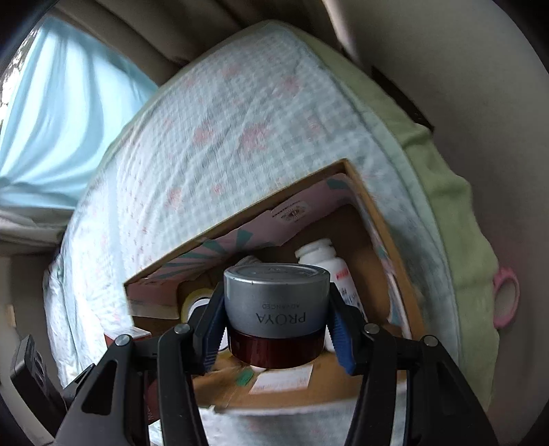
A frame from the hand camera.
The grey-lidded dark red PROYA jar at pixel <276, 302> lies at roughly 8.1 centimeters from the camera.
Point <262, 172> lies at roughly 27.1 centimeters from the camera.
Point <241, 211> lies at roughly 16.0 centimeters from the camera.
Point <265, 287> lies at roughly 8.1 centimeters from the camera.
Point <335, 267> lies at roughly 18.1 centimeters from the camera.
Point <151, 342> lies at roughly 6.8 centimeters from the camera.
